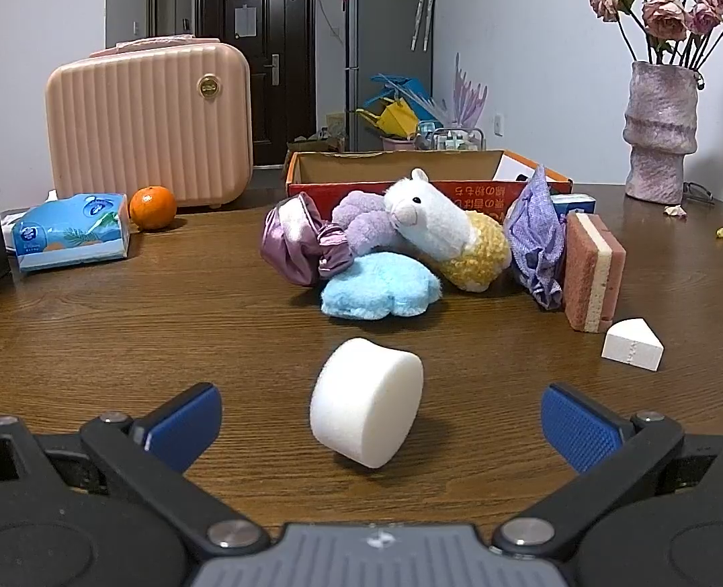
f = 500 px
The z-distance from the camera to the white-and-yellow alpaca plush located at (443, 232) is 0.403 metres.
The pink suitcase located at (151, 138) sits 0.633 metres from the camera.
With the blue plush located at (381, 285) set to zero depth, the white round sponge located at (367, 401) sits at -0.158 metres.
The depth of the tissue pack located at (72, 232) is 0.484 metres.
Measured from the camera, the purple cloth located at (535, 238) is 0.410 metres away.
